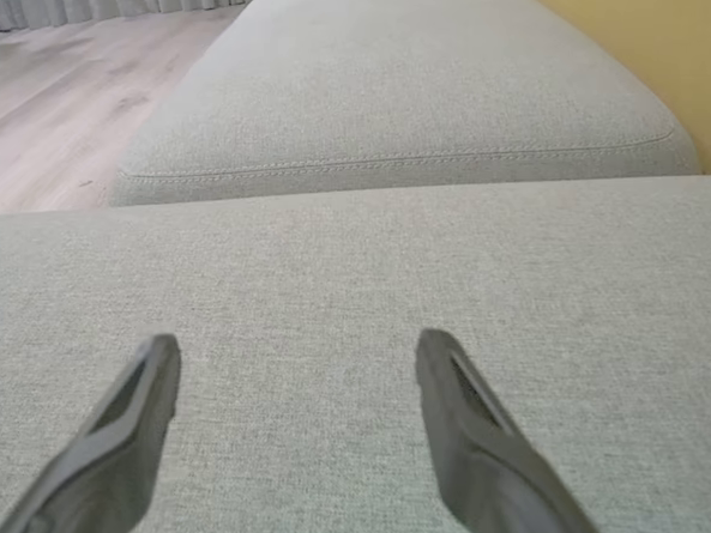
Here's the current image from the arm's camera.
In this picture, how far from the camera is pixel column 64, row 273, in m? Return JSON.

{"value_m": 0.297}

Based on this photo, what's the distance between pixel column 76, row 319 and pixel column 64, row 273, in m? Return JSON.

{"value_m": 0.052}

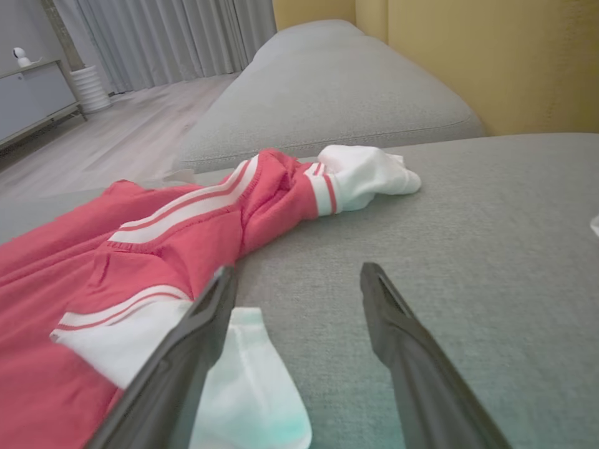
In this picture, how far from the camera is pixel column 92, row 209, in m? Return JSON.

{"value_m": 0.257}

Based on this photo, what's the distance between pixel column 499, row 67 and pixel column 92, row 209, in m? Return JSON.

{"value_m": 0.603}

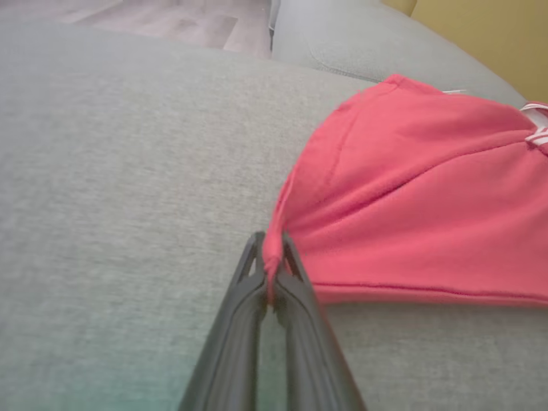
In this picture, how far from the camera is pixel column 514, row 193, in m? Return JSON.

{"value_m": 0.170}

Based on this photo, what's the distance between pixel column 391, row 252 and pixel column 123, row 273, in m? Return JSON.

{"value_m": 0.114}

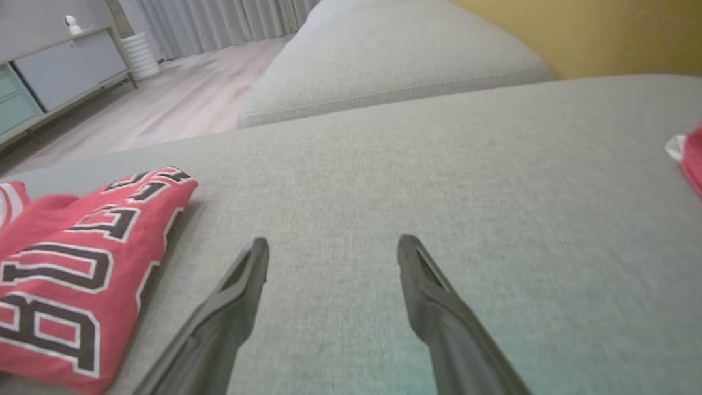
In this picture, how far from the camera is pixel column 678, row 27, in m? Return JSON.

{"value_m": 0.421}

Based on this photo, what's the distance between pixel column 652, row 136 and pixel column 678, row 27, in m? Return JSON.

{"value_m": 0.318}

